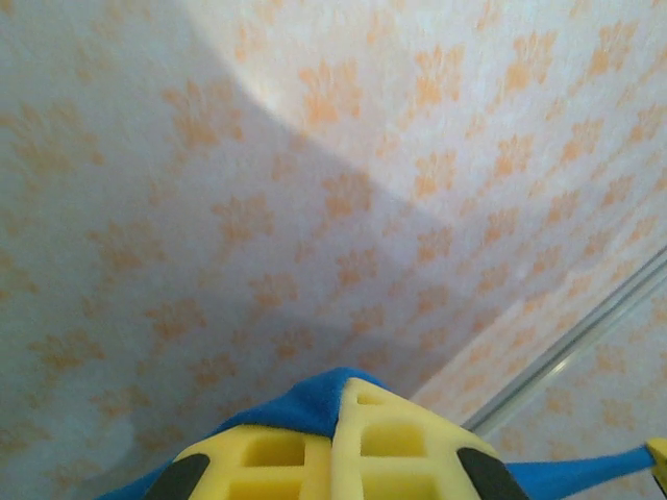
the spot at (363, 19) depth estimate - 280 millimeters.
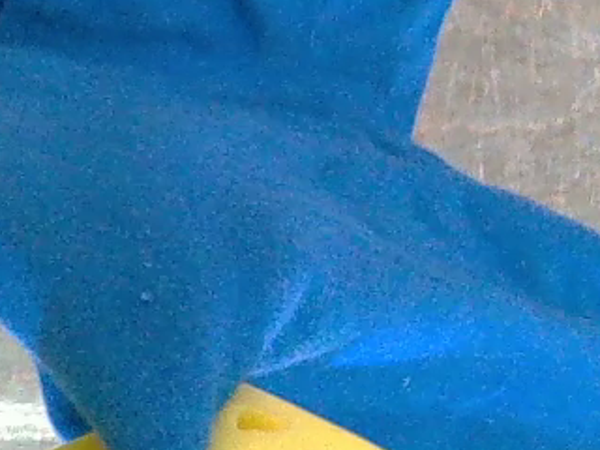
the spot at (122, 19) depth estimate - 259 millimeters.
